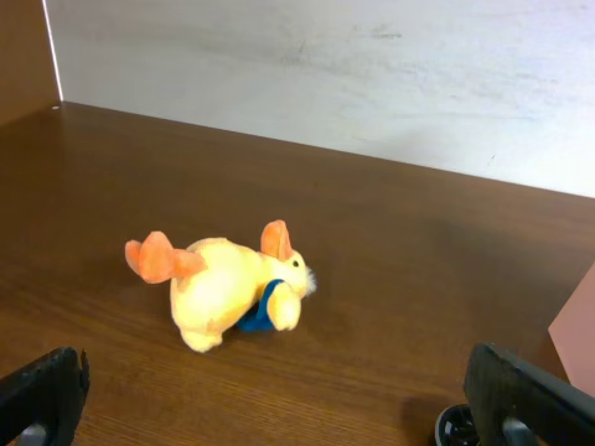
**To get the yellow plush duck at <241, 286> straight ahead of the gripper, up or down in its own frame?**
Go down.

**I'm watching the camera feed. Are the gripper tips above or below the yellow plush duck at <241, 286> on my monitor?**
The gripper tips appear below the yellow plush duck at <241, 286> in the photo.

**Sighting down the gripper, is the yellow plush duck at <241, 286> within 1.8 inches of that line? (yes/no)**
no

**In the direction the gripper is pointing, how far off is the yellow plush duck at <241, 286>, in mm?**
161 millimetres more.

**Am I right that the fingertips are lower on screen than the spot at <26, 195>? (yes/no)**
Yes.

